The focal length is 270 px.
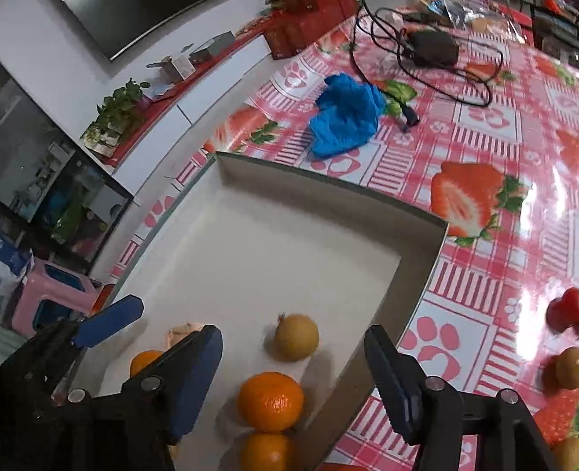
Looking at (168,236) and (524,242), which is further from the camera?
(168,236)

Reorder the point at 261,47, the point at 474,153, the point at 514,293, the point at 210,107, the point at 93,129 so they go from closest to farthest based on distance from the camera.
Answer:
1. the point at 514,293
2. the point at 474,153
3. the point at 93,129
4. the point at 210,107
5. the point at 261,47

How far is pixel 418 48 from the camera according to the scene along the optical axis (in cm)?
26.1

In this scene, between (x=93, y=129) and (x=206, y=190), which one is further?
(x=93, y=129)

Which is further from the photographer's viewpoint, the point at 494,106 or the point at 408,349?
the point at 494,106

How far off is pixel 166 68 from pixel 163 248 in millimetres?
1651

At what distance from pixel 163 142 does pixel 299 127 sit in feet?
4.492

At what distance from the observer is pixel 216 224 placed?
0.241m

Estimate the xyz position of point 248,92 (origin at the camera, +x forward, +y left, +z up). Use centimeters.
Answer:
(155.4, 25.9, 91.8)

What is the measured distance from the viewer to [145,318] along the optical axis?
214 mm

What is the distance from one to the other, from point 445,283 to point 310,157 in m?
0.164

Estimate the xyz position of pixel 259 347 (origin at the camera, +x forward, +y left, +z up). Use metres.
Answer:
(0.168, 0.020, -0.073)

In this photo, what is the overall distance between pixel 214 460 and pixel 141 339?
12.5 centimetres

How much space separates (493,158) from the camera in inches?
7.13

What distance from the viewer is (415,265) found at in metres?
0.159

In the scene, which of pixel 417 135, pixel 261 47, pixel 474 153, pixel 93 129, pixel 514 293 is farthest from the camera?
pixel 261 47

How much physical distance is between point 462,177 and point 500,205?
3.9cm

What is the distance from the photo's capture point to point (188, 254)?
23.4 centimetres

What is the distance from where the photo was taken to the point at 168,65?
1.307 metres

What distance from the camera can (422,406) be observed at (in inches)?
2.40

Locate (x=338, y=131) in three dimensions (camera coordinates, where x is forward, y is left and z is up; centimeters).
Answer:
(24.2, -4.5, 9.9)

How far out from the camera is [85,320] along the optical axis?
0.136 metres

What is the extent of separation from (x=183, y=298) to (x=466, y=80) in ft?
1.312
